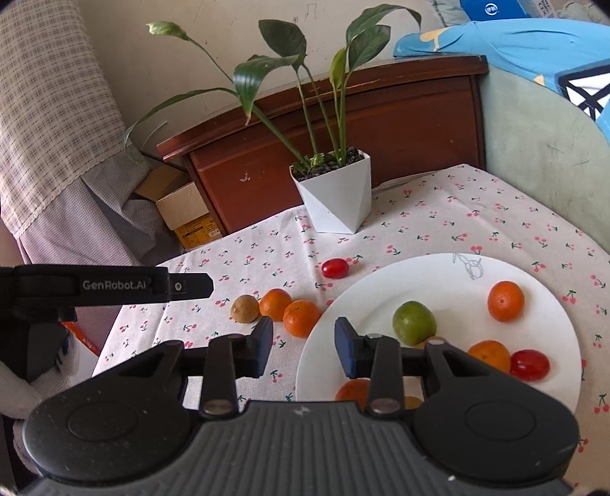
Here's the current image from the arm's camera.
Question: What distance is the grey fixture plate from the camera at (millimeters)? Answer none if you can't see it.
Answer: none

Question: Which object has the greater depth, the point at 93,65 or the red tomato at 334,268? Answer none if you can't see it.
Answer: point at 93,65

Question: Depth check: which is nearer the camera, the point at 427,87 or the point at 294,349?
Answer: point at 294,349

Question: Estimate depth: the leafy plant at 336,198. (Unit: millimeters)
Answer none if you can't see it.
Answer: 311

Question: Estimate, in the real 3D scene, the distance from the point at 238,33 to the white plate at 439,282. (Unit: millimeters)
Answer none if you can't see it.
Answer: 748

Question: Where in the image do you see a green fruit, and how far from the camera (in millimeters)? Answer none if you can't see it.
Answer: 414,322, 174 mm

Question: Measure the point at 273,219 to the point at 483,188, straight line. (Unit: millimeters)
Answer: 305

